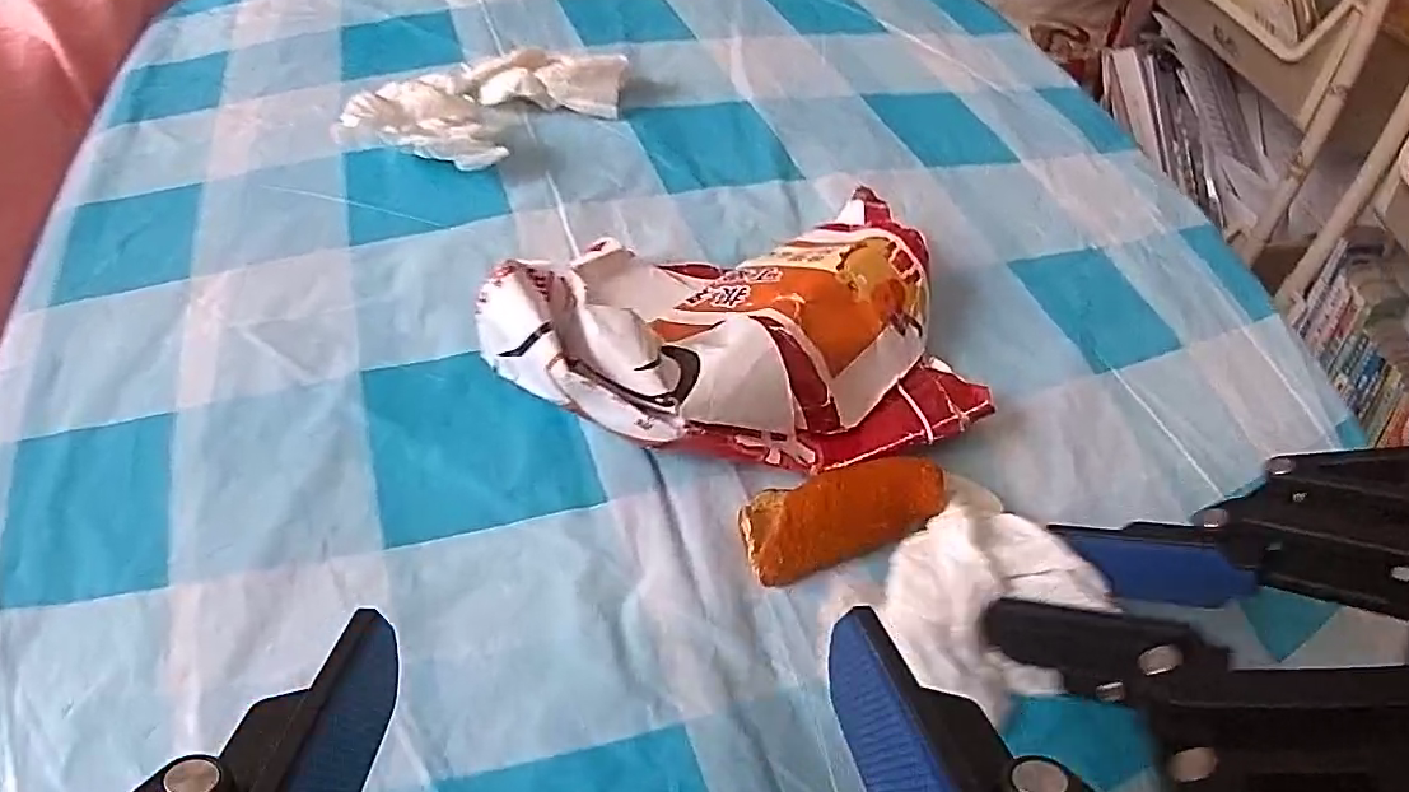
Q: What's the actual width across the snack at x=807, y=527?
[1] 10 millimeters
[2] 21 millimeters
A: 2
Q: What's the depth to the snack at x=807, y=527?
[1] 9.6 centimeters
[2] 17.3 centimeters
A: 2
